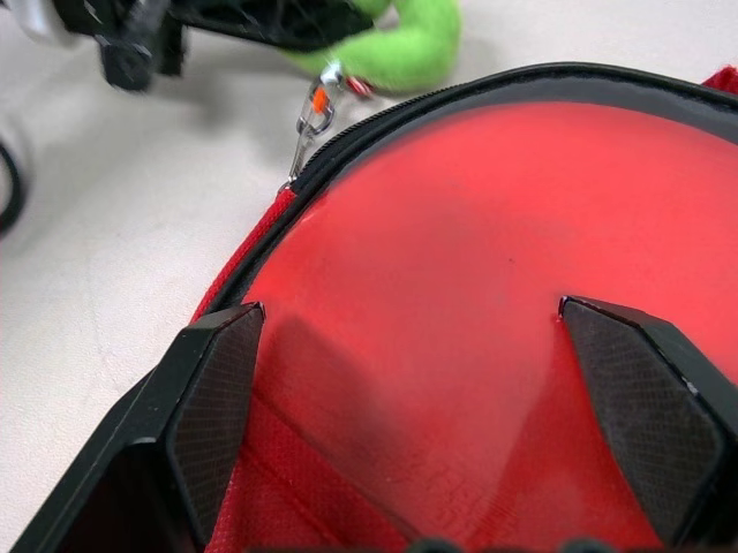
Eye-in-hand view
- Depth to point x=466, y=217, please. Give it in inches. Leave out the unit.
= 4.7
- Depth to point x=111, y=31, please. Give it in inches. Leave out the unit.
= 5.4
- Give me the range from the camera to point x=292, y=394. Give it in inches. Leave out the unit.
= 3.9
- Roughly how far is point x=466, y=217 from point x=564, y=317 in the actual scene? Give it in inches. Leave out the unit.
= 1.4
- Judging from the image, how far is point x=292, y=394 from point x=242, y=429? Give it in inches. Leave out the unit.
= 0.7
- Distance from point x=436, y=423 to point x=111, y=31? Give it in inches. Leave out the unit.
= 5.9
